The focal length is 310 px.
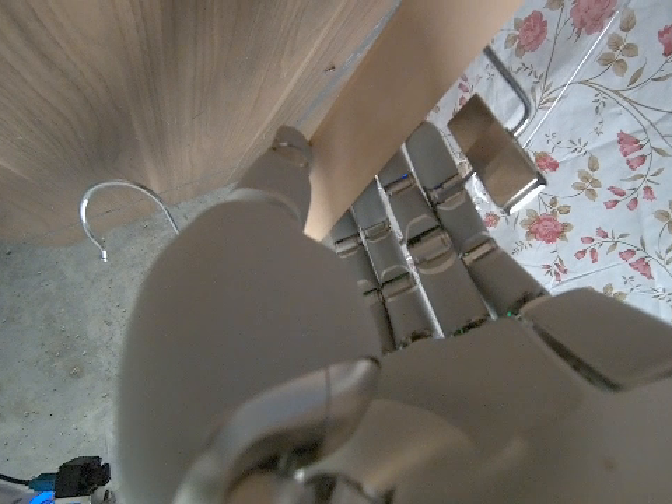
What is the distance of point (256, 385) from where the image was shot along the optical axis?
0.047 metres

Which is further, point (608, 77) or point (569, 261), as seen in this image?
point (569, 261)

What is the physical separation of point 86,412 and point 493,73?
1.120m

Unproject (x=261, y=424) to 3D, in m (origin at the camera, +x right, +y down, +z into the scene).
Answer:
(-0.011, 0.023, 0.047)

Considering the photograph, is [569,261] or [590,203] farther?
[569,261]

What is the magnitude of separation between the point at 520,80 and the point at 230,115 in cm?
47.0

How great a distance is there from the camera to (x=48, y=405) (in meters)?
0.785

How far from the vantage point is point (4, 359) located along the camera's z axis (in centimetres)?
76.0

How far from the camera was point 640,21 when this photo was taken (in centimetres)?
35.0

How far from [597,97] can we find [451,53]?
506mm

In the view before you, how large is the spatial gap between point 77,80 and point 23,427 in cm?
87.1

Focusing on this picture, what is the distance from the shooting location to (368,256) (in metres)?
0.131

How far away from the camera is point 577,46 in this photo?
418 mm

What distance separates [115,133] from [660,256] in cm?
74.1

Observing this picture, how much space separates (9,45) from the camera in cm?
18.9

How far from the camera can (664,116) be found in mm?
365

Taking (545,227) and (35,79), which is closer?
(35,79)

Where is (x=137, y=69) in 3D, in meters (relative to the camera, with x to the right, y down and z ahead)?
(-0.143, -0.123, 0.251)

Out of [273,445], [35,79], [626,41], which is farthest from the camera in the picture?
[626,41]

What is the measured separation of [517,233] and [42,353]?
108.7 centimetres

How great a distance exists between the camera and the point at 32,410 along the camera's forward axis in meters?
0.775

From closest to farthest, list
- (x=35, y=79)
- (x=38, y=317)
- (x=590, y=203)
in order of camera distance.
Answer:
(x=35, y=79) → (x=590, y=203) → (x=38, y=317)

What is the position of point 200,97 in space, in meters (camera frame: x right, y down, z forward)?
(-0.132, -0.142, 0.334)
